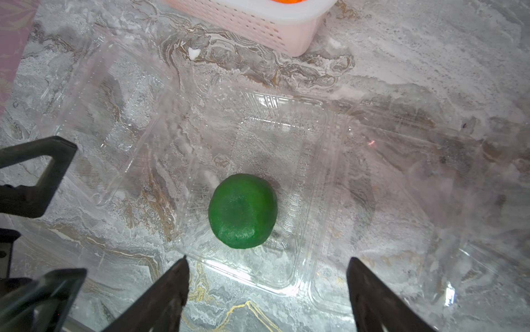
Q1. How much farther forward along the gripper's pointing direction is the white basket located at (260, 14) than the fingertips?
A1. roughly 113mm

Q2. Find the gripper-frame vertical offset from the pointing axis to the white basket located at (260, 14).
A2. up by 119mm

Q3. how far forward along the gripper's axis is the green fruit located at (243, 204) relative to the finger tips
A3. roughly 77mm

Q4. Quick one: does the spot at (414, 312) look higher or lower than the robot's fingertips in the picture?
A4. lower

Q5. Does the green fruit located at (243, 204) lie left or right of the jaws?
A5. left

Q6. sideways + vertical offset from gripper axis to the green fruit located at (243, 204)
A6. left by 21mm / down by 22mm

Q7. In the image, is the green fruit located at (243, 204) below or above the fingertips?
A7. above

